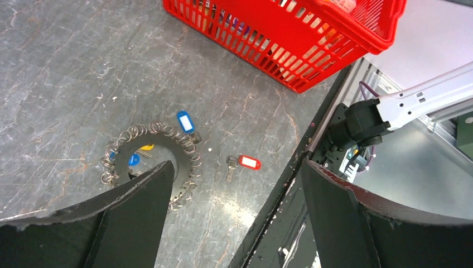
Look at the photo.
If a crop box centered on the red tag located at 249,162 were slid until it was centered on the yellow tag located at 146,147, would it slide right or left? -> left
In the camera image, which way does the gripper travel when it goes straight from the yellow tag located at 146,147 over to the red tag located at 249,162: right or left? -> right
